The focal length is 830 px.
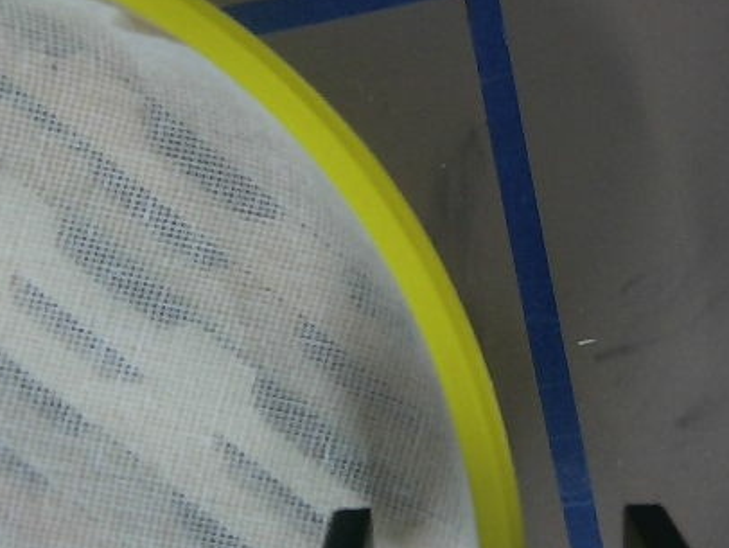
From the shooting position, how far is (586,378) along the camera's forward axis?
0.246 m

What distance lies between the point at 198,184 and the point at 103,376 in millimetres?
41

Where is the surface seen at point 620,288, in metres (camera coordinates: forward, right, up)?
(0.242, 0.076, -0.004)

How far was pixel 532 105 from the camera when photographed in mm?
240

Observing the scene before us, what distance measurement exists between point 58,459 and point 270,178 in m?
0.069

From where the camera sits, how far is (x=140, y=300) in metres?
0.161

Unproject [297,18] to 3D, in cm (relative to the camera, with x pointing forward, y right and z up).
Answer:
(24.4, -2.0, 7.5)

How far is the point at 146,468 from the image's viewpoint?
0.538 feet

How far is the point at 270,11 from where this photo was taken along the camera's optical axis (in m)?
0.244

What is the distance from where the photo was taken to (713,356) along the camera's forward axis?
24.2cm

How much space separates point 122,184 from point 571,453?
0.156 metres

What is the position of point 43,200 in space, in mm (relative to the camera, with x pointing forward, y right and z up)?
(165, -61, 14)

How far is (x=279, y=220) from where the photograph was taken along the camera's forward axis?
0.502ft

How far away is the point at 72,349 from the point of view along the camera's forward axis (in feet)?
0.543

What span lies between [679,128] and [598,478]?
10.8 centimetres

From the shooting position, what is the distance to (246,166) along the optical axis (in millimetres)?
153

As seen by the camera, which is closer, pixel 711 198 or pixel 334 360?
pixel 334 360

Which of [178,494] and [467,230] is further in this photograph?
[467,230]

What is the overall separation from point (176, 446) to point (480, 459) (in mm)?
66

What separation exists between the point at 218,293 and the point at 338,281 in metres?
0.024

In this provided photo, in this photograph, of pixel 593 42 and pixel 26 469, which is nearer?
pixel 26 469
